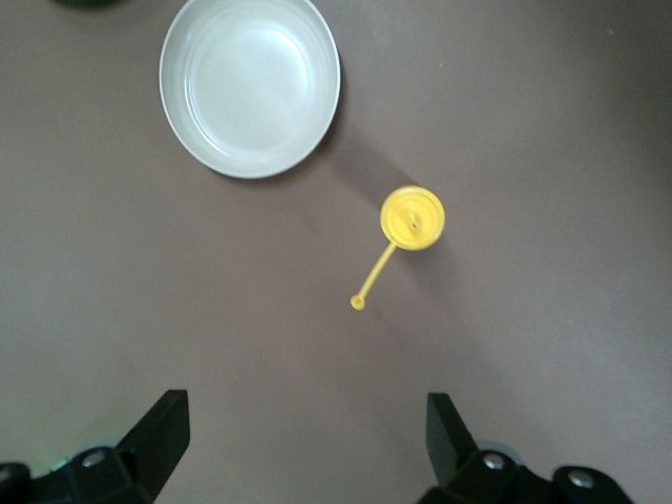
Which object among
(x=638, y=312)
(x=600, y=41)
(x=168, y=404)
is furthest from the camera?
(x=638, y=312)

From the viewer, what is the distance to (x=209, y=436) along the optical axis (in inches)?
21.19

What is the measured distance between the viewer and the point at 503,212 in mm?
427

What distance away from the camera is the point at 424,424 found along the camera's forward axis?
1.587 ft

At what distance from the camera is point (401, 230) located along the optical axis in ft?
0.978

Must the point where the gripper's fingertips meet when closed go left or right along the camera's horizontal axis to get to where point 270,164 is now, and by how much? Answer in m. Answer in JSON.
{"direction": "left", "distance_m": 0.064}

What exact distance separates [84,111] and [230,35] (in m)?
0.208

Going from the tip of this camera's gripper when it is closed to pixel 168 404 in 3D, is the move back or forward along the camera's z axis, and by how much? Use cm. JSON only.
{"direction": "back", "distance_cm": 2.9}

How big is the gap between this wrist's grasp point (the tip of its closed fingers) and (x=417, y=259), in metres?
0.308

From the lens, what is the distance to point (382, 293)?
465 millimetres

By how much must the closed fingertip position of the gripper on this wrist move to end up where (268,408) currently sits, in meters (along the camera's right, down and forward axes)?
(-0.079, 0.138, 0.352)

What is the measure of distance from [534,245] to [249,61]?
0.364 m

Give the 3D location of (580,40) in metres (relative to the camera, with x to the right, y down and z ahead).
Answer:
(0.233, -0.206, 0.389)

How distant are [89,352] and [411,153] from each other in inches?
19.41

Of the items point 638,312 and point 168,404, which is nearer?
point 168,404

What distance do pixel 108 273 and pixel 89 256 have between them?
33mm

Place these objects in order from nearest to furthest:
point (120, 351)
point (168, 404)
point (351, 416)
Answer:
point (168, 404) → point (351, 416) → point (120, 351)

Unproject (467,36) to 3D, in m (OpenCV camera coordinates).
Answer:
(0.129, -0.218, 0.404)

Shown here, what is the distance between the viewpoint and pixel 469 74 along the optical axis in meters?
0.410

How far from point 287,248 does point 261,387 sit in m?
0.184

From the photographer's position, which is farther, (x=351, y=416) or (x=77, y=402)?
(x=77, y=402)

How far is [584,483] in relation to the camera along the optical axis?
9.3cm

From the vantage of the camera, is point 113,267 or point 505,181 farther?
point 113,267

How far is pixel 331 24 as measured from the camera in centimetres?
42.4

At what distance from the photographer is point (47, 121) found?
0.497 m

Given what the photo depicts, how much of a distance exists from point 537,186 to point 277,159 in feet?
0.901

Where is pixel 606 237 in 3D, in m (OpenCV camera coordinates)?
(0.275, -0.016, 0.414)
